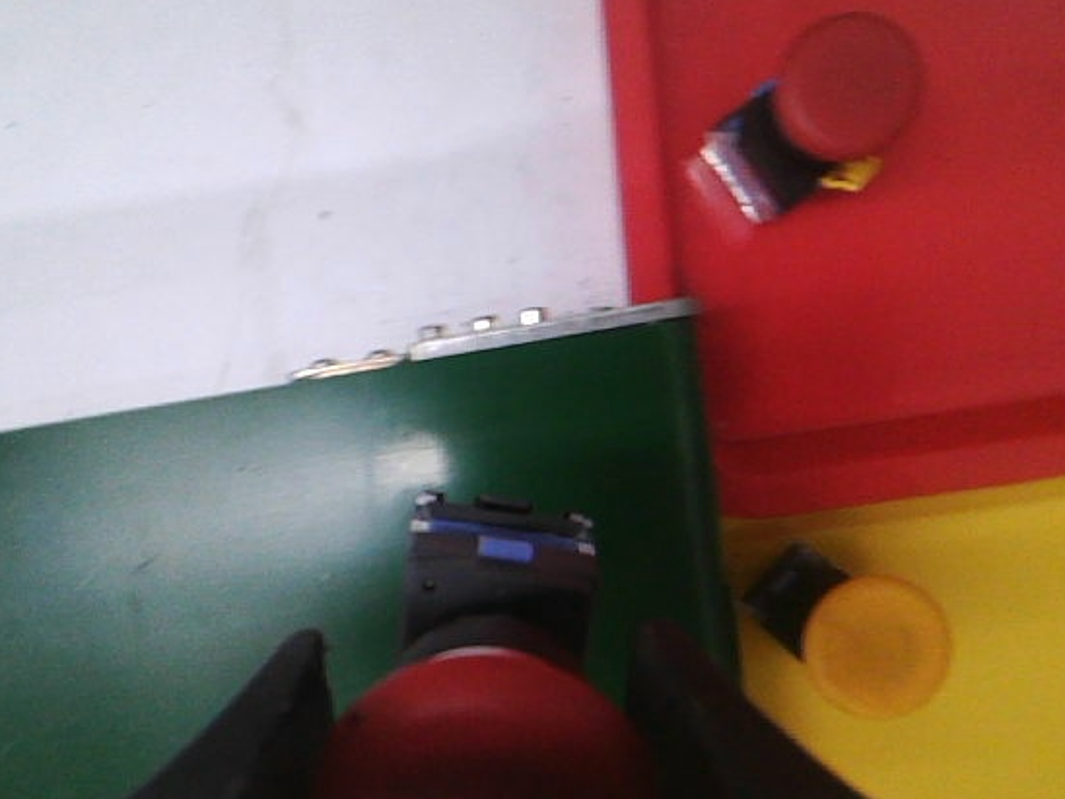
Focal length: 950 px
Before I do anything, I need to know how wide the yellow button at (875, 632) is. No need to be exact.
4 cm
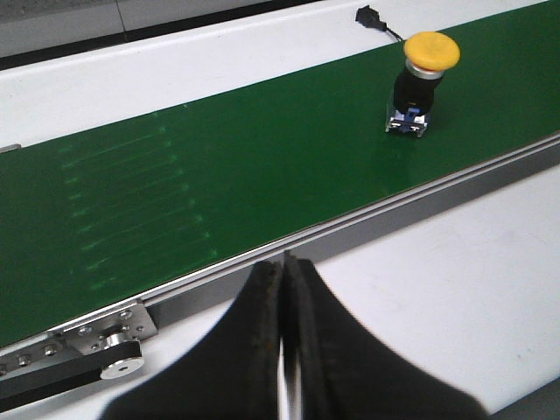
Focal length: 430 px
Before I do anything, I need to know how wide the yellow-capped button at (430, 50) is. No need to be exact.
4 cm
